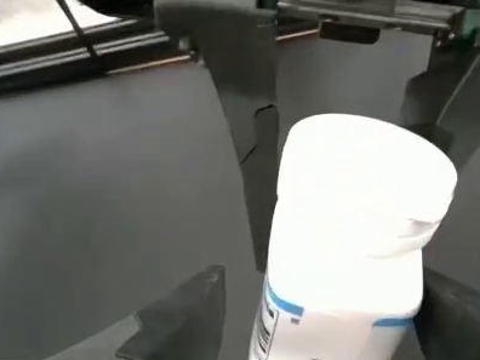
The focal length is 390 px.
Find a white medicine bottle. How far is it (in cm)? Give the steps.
Position in the image: (355, 255)
Edge pixels: (266, 258), (422, 286)
Span in pixels = √((422 - 266)² + (286 - 258)²) = 158 px
Actual span ≈ 3.5 cm
Distance = focal length × actual span / span in pixels = 390 × 3.5 / 158 = 8.6 cm
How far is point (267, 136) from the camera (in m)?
0.111
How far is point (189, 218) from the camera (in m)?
0.266
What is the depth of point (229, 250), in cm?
24.4
